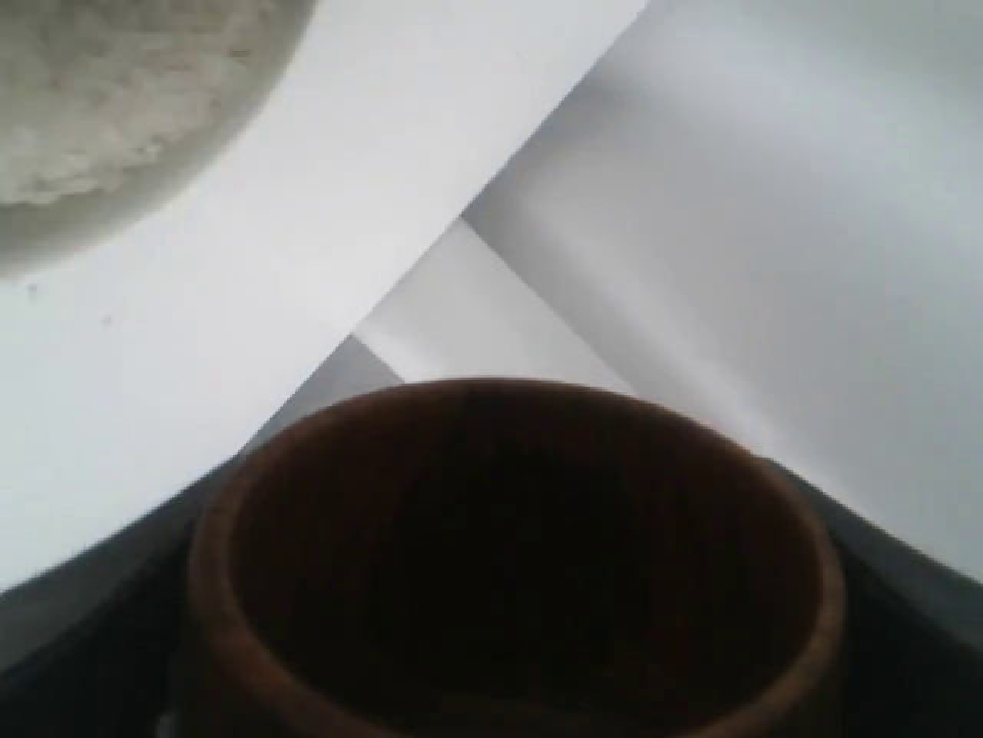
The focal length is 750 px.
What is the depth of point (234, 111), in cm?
14.9
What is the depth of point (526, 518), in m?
0.124
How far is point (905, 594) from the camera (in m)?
0.078
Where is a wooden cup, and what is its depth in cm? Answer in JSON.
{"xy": [507, 571], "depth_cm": 12.5}
